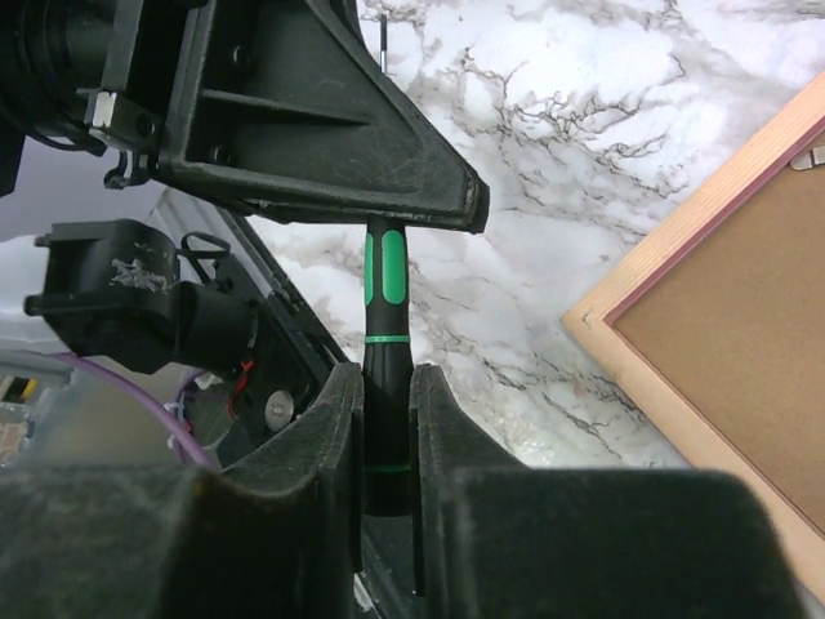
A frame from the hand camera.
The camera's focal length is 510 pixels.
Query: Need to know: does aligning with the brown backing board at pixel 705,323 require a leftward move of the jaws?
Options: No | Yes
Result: No
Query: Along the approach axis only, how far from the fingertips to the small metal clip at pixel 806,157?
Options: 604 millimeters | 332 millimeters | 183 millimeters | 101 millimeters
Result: 101 millimeters
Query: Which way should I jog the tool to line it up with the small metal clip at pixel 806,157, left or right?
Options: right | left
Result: right
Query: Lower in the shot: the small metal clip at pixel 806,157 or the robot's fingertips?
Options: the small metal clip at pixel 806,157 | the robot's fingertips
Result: the robot's fingertips
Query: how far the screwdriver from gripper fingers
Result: 13 millimeters
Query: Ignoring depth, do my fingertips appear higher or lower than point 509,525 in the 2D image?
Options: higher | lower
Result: higher
